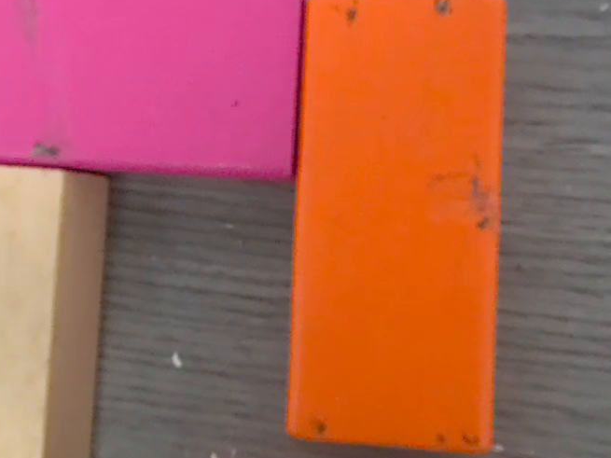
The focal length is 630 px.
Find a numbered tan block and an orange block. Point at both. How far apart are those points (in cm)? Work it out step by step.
Numbered tan block: at (6, 232), depth ≈ 9.3 cm
Orange block: at (404, 65), depth ≈ 8.8 cm
Difference across the image ≈ 6.2 cm
Depth difference = 9.3 - 8.8 = 0.5 cm
Straight-line distance = sqrt(difference across the image^2 + depth difference^2) = sqrt(6.2^2 + 0.5^2) = 6.2 cm
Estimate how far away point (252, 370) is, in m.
0.102
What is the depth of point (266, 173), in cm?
8.9
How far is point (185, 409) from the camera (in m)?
0.103
